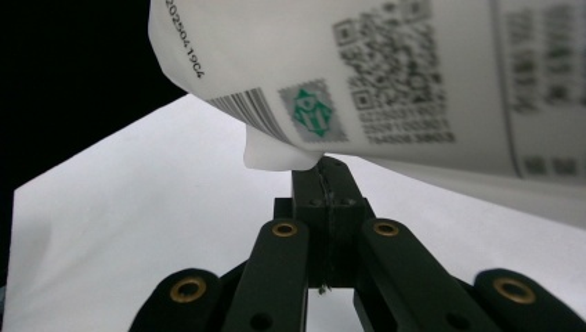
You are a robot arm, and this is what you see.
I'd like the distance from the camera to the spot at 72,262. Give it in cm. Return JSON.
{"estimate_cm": 23.1}
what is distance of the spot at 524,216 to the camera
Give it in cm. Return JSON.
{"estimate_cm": 15.9}
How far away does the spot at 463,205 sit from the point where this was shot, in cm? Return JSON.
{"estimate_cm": 17.4}
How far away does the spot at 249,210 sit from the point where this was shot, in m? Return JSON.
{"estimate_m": 0.217}
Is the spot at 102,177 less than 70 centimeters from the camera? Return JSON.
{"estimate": true}
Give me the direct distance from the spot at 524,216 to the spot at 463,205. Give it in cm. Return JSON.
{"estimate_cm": 2.9}
